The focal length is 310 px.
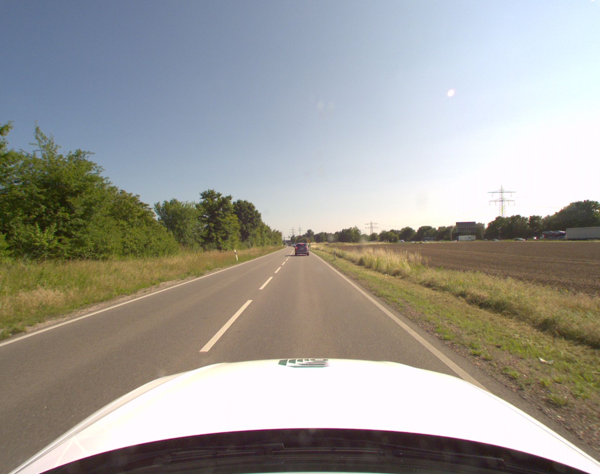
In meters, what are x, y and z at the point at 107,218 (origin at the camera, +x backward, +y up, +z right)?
(-14.29, 0.87, -9.00)

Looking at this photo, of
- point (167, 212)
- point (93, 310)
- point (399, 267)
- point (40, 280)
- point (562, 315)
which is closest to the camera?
point (562, 315)

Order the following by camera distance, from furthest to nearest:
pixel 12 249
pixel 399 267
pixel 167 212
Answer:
pixel 167 212
pixel 399 267
pixel 12 249

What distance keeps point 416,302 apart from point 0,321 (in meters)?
9.10

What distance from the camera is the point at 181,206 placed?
29.9 m

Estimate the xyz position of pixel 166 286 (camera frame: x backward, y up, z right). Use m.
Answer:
(-11.72, -1.86, -5.14)

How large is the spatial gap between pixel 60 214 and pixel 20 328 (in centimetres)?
781

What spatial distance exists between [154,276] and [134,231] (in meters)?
6.21

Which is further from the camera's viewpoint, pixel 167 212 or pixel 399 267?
pixel 167 212

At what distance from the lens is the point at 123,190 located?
17.6m

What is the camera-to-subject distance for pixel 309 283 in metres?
11.7

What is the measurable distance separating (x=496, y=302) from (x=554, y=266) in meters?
20.4

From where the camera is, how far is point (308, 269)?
17.6m

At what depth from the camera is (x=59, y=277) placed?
1062cm

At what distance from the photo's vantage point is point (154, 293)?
951 centimetres

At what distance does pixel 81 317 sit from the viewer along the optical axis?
649cm

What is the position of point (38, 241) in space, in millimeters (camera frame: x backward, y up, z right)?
(-11104, -161, -9533)

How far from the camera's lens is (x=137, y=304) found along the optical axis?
788cm

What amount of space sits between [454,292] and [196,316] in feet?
24.2

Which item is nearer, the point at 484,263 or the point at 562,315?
the point at 562,315

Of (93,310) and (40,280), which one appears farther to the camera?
(40,280)

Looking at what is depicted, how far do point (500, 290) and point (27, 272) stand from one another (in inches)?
563

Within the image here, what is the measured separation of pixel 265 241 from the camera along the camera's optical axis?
253 feet
